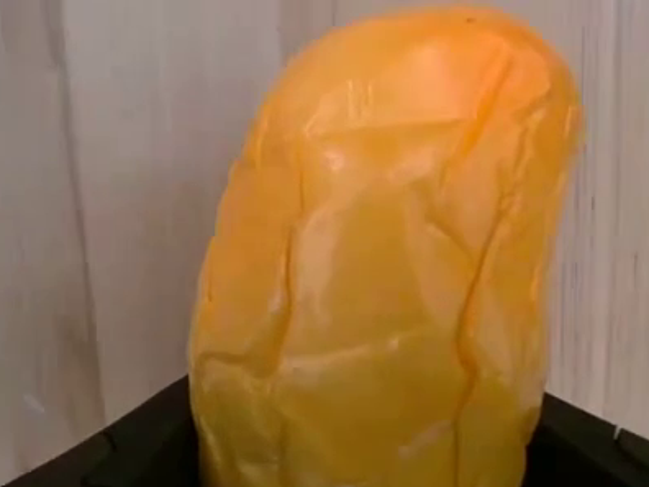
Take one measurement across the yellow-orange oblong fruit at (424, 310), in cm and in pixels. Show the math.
True span: about 4.9 cm
Opposite edges: (200, 278), (546, 328)
Apparent span = sqrt((546 - 200)^2 + (328 - 278)^2) = 350 px
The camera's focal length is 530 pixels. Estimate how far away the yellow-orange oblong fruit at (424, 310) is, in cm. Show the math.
Distance = focal length * true span / apparent span = 530 * 4.9 / 350 = 7.4 cm
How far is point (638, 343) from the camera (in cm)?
16.4
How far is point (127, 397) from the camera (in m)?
0.12
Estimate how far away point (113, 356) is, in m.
0.12
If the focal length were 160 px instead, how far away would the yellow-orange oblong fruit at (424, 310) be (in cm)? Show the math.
Distance = focal length * true span / apparent span = 160 * 4.9 / 350 = 2.2 cm
